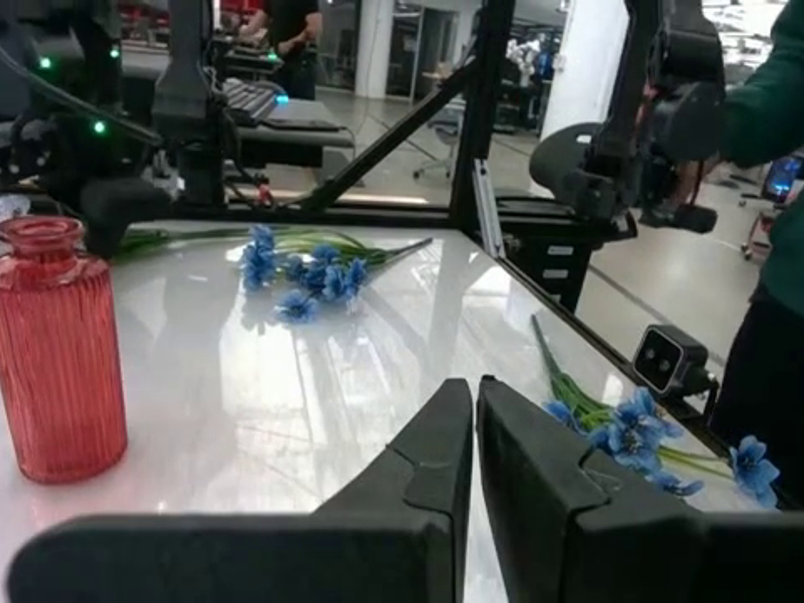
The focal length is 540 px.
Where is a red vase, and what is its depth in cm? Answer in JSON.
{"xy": [44, 283], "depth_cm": 24.2}
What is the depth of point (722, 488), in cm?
35.9
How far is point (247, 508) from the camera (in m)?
0.287
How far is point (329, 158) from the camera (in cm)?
107.1
